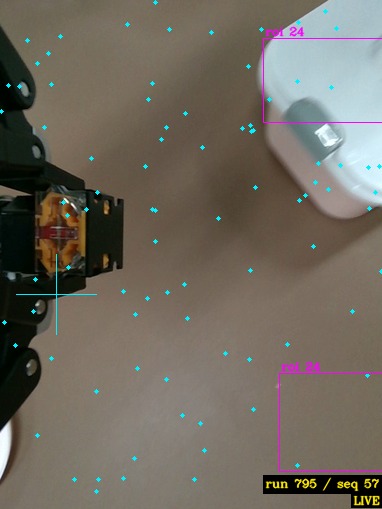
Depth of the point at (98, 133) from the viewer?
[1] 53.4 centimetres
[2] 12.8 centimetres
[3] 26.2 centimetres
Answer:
1
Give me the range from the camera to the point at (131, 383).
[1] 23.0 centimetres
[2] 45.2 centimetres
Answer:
2
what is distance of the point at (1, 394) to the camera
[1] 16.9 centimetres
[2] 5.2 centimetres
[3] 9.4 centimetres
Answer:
3
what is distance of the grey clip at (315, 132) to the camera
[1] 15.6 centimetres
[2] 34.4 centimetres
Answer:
2
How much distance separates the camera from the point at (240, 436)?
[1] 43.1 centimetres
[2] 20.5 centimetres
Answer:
1
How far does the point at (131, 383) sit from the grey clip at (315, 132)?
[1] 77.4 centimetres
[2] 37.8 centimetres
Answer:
2
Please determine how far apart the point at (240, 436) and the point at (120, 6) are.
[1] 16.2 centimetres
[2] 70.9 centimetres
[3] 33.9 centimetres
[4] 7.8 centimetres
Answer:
2
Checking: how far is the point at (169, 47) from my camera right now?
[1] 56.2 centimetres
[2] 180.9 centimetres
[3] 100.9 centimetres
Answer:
1
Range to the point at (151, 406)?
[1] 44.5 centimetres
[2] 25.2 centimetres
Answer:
1
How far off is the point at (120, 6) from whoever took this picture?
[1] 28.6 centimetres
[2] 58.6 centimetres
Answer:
2
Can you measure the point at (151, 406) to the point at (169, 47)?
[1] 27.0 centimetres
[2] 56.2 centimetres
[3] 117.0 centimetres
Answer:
2
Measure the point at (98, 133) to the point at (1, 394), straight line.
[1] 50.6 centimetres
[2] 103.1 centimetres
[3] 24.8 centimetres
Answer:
1
